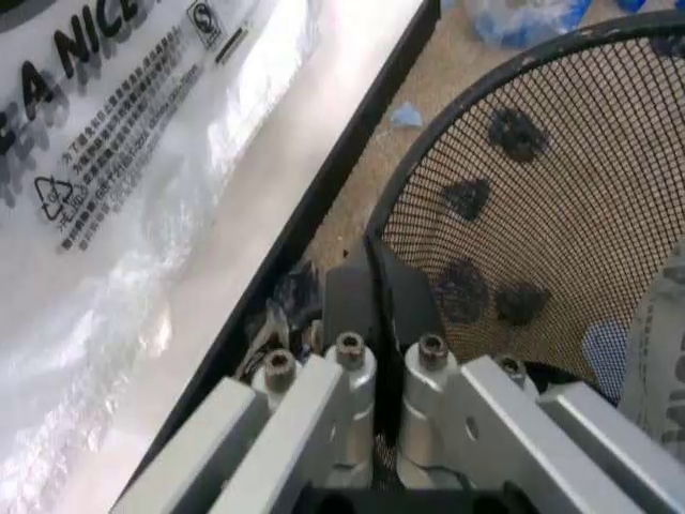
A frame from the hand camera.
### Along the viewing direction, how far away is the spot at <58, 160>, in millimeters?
approx. 179mm

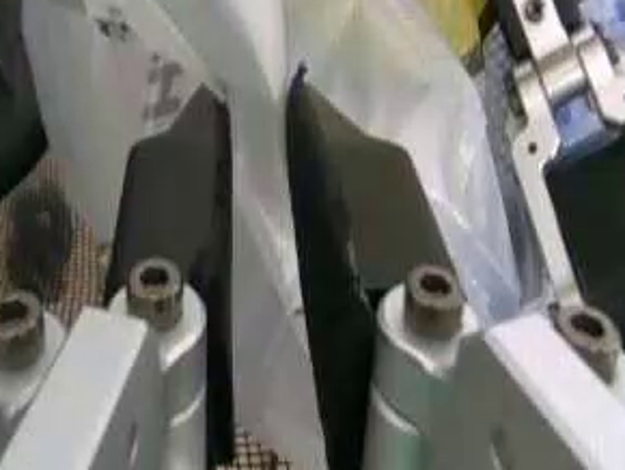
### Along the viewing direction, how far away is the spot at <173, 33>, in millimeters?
approx. 128mm

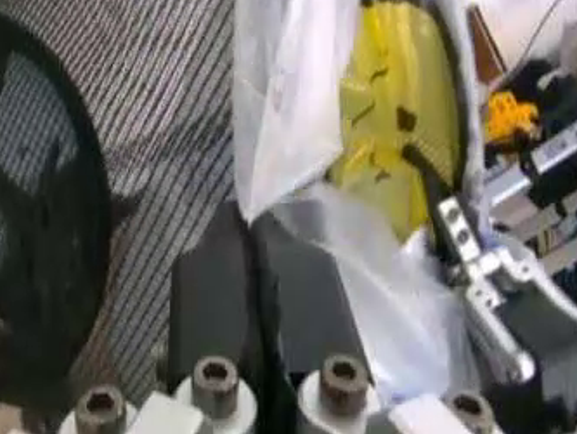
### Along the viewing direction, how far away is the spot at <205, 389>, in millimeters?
approx. 85mm

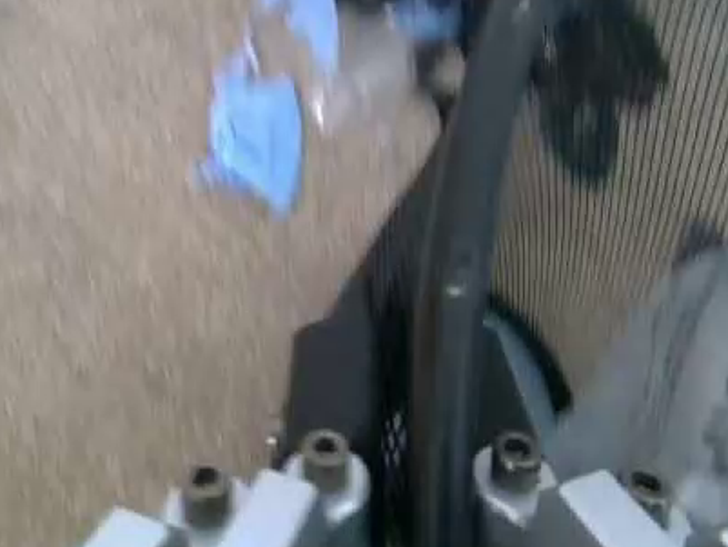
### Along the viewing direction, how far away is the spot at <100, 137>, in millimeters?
approx. 319mm

